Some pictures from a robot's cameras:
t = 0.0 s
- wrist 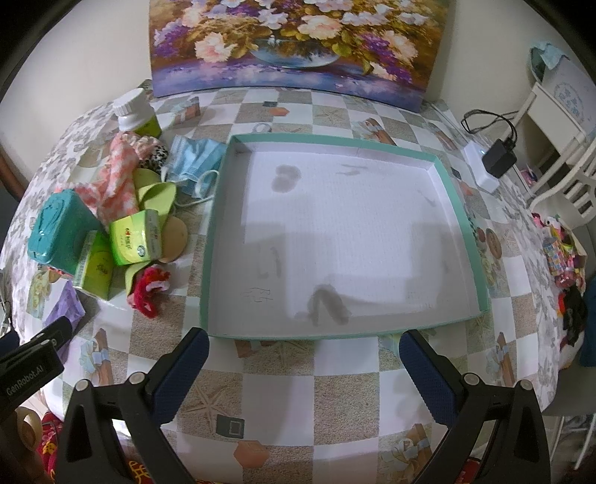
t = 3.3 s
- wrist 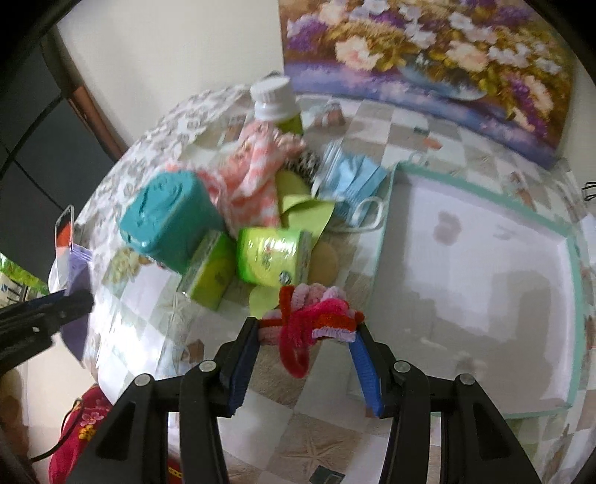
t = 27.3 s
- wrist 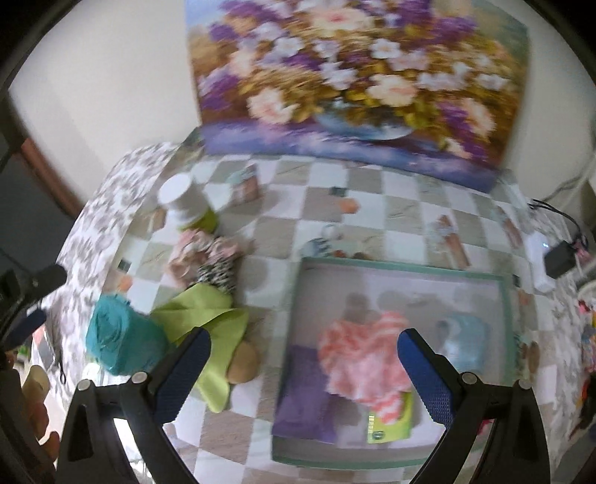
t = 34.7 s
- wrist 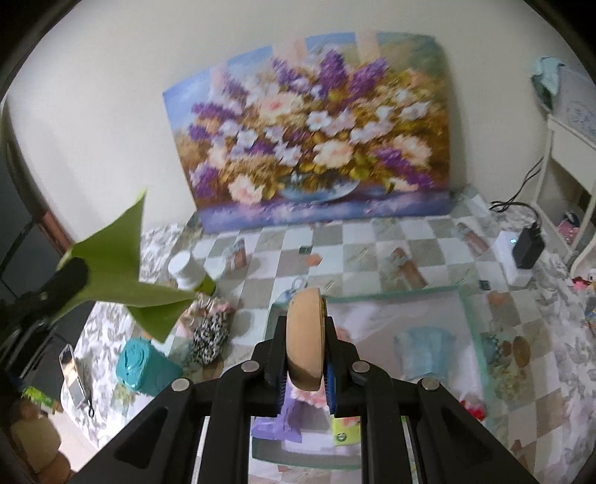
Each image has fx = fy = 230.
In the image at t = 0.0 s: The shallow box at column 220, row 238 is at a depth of 21.8 centimeters.
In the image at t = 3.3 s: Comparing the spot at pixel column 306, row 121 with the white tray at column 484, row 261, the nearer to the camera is the white tray at column 484, row 261.
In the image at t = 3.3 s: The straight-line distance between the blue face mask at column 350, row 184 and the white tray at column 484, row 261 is 16.5 centimeters.
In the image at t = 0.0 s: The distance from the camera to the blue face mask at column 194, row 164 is 22.8 centimeters.
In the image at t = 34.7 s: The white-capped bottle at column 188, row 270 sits 34.5 centimeters from the camera.
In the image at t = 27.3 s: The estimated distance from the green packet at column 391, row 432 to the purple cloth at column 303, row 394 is 10.2 centimeters.
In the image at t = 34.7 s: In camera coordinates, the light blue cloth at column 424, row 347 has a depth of 24.0 centimeters.
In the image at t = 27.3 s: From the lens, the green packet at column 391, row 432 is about 17.0 centimeters away.
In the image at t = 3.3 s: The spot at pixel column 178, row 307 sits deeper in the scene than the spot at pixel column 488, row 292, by 4.5 centimeters.
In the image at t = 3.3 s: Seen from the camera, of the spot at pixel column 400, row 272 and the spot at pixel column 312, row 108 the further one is the spot at pixel column 312, row 108.
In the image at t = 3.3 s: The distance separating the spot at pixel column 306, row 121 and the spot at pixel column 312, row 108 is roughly 5.1 centimeters.
